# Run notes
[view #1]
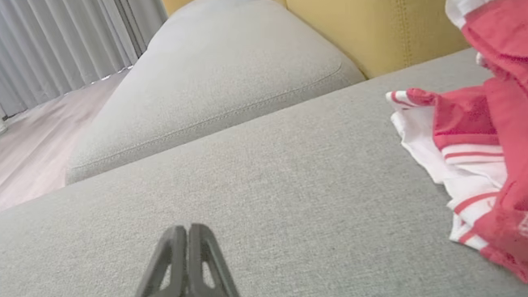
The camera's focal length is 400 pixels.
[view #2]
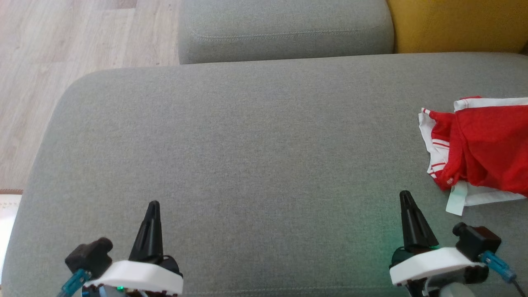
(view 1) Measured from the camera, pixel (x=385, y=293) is 0.20 m away.
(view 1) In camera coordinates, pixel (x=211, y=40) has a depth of 1.04 m.
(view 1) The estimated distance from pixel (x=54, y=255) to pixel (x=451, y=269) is 0.29 m.
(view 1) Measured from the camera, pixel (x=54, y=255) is 0.31 m away.
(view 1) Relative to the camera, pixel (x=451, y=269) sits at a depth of 0.20 m.
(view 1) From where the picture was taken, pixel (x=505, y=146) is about 0.24 m away.
